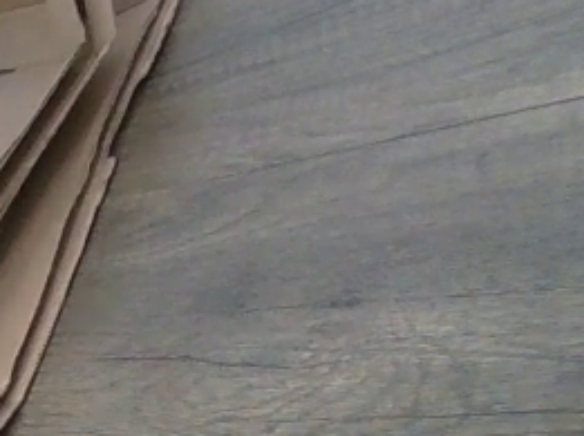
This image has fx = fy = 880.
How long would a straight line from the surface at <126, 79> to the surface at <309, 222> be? approx. 16 cm
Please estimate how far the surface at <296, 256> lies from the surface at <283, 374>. approx. 5 cm
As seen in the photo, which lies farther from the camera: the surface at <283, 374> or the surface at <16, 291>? the surface at <16, 291>
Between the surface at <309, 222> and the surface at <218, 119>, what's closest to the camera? the surface at <309, 222>
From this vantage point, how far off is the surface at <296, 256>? approx. 32 cm
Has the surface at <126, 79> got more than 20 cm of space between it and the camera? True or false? true
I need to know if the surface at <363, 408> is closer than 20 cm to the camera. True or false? false
